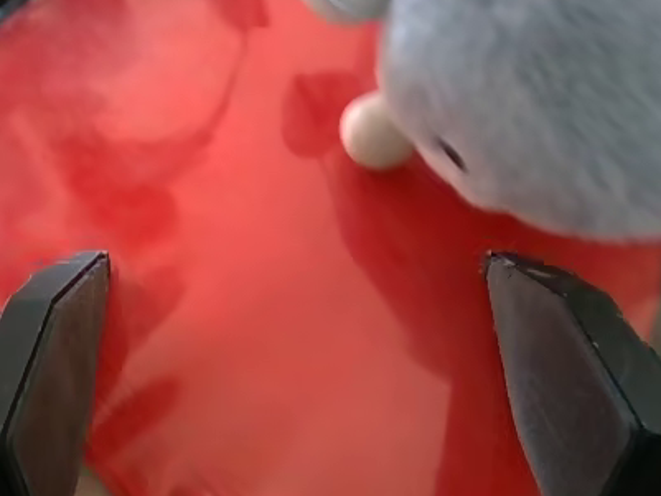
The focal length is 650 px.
the depth at the point at 533,493? Answer in centimetres. A rough figure will do.
=> 12 cm
Is the point at 510,195 nearer to the point the photo was taken from than the point at 496,256? Yes or no?
=> yes
I need to know which of the point at 628,447 and the point at 346,210 is farther from the camera.
=> the point at 346,210
Which of the two, the point at 549,450 or the point at 254,381, is further from the camera?
=> the point at 254,381
